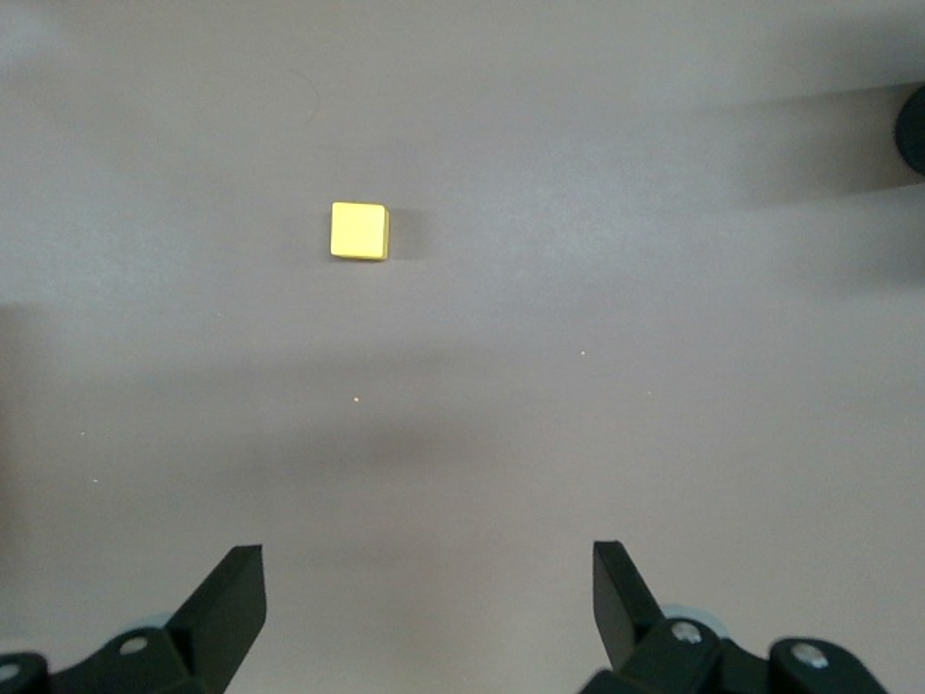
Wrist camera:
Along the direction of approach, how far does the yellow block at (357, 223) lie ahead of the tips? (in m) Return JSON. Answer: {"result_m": 0.385}
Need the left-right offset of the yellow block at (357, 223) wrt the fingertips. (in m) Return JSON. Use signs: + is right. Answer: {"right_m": -0.088}
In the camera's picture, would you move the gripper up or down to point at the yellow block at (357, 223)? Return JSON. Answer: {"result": "up"}
